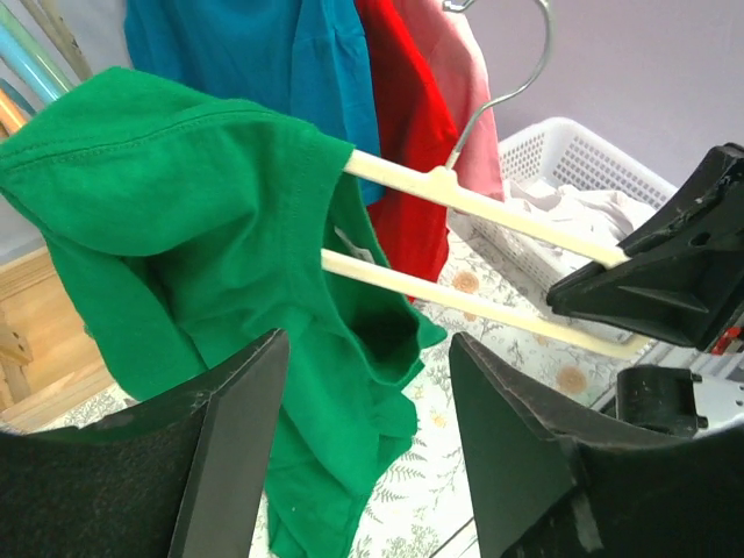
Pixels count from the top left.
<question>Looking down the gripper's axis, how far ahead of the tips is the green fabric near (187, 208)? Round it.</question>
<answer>7 cm</answer>
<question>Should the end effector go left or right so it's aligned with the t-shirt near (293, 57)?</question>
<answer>Left</answer>
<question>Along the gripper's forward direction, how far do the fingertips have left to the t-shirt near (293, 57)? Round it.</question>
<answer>29 cm</answer>
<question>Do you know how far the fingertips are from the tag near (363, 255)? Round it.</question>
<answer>12 cm</answer>
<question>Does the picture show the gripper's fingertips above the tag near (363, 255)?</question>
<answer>No</answer>
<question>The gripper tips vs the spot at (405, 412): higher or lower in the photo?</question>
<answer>Higher</answer>
